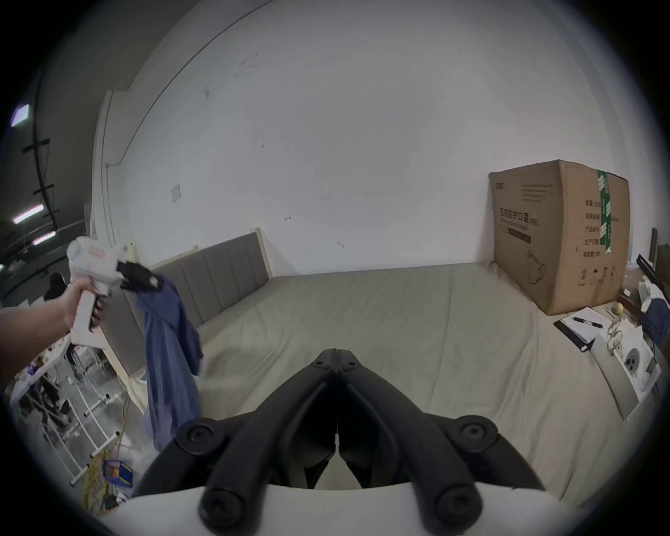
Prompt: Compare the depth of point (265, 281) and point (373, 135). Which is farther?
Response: Farther: point (265, 281)

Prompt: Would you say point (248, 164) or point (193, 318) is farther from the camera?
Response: It's point (248, 164).

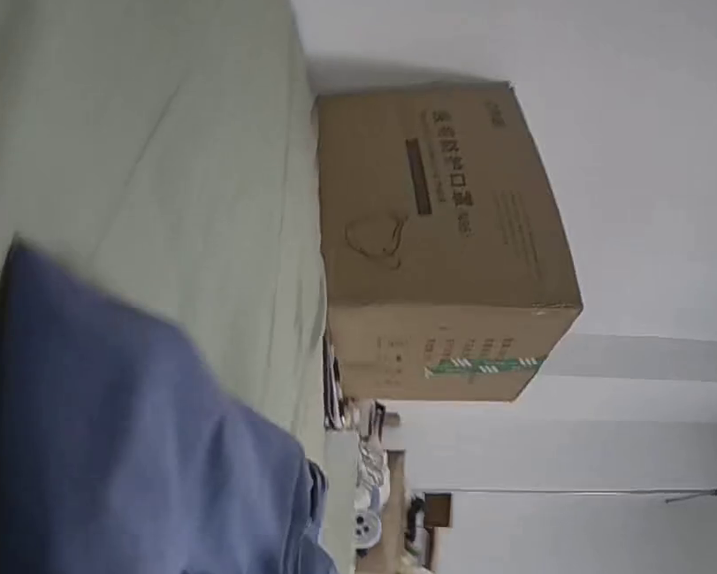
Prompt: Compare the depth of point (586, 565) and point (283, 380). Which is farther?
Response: Farther: point (586, 565)

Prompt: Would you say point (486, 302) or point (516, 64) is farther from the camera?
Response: It's point (516, 64).

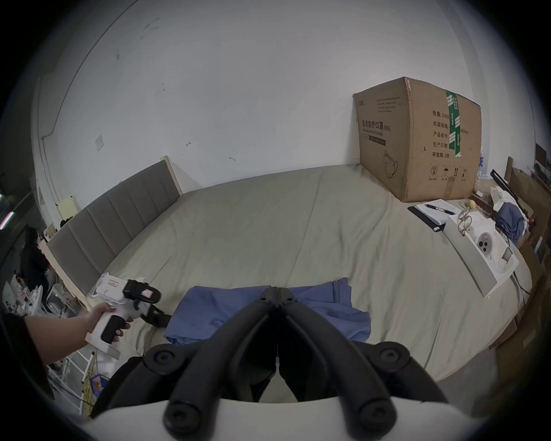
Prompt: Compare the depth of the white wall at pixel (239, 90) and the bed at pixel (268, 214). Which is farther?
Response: Farther: the white wall

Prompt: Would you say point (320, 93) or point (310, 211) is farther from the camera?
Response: It's point (320, 93).

